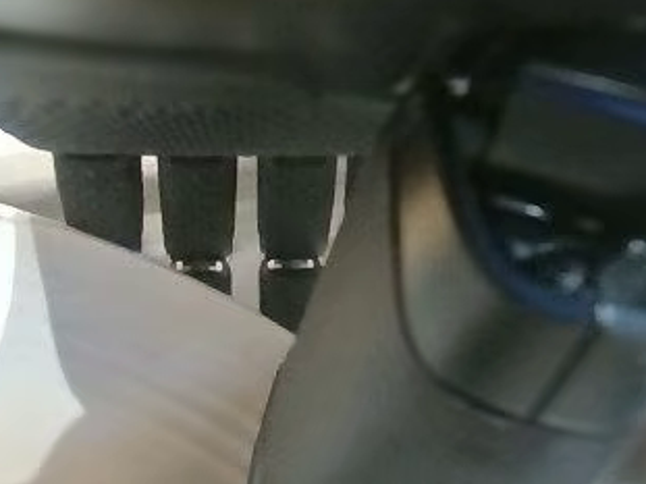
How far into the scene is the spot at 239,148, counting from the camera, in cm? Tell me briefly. The spot at 239,148 is at a depth of 7.9 cm.
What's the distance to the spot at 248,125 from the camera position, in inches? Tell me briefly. The depth of the spot at 248,125 is 2.9 in.
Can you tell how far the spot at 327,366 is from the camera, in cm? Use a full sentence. The distance between the lens and the spot at 327,366 is 6.2 cm.
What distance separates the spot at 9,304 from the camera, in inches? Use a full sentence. Along the camera's viewing axis, the spot at 9,304 is 3.7 in out.
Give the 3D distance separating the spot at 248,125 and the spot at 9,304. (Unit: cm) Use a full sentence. The segment joining the spot at 248,125 and the spot at 9,304 has a length of 5.0 cm.
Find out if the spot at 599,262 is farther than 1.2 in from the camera Yep.
